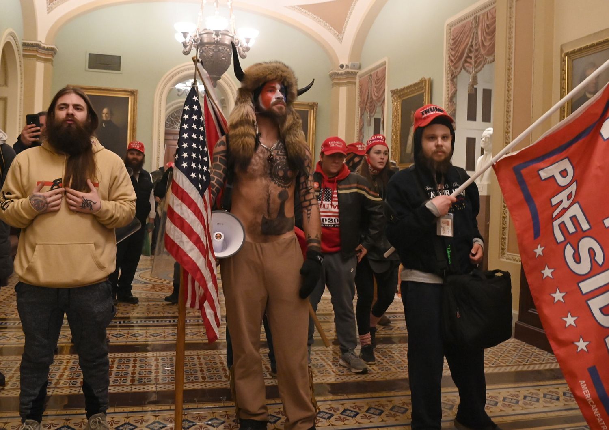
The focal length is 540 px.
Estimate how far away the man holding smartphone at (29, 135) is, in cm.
388.1
